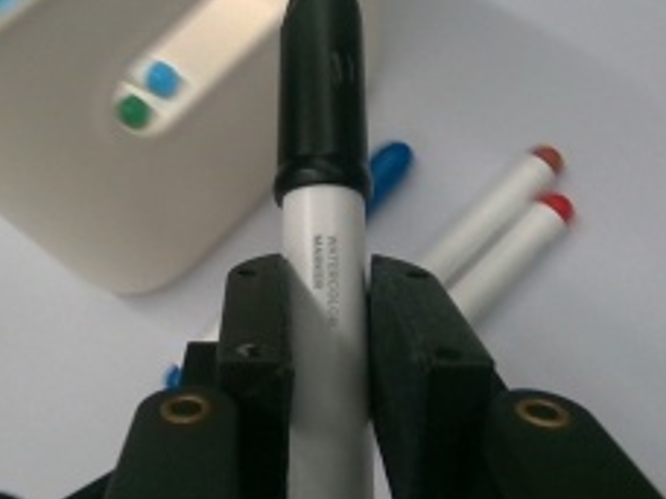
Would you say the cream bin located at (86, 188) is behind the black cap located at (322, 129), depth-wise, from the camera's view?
Yes
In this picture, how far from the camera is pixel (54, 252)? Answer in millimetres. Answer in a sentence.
The camera is 211 mm from pixel (54, 252).
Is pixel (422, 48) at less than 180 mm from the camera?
No
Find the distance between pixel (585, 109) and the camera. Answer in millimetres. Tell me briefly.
About 277 mm from the camera.
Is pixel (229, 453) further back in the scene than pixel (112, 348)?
No
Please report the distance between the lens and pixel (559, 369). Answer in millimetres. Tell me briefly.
Around 230 mm.
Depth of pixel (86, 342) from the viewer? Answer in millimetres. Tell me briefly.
Looks like 255 mm.
